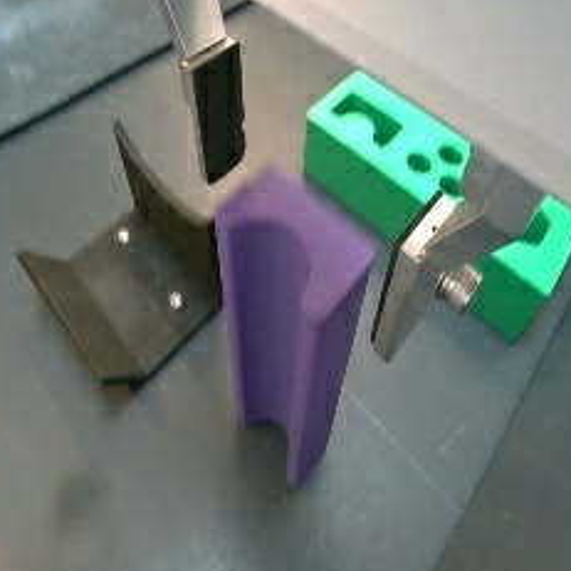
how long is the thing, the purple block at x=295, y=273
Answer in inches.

Probably 5.7in.

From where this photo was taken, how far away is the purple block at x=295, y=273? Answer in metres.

Roughly 0.167m from the viewpoint.

